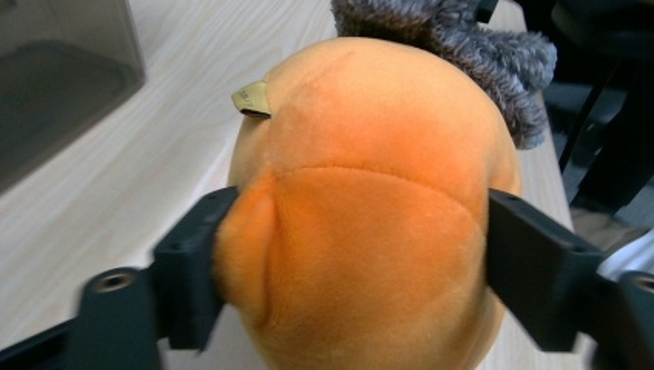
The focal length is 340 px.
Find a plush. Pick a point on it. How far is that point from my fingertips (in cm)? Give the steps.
Where the fingertips would meet: pixel (355, 207), depth ~ 11.4 cm
Plush: pixel (370, 139), depth ~ 7.6 cm
Forward = object depth - fingertip depth = 7.6 - 11.4 = -3.8 cm
Right of the fingertips ~ 0.0 cm
Down from the fingertips ~ -1.8 cm
Distance = sqrt(forward**2 + right**2 + down**2) = sqrt((-3.8)**2 + 0.0**2 + (-1.8)**2) = 4.2 cm
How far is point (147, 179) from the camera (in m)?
0.205
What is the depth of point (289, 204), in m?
0.076
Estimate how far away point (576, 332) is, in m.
0.070
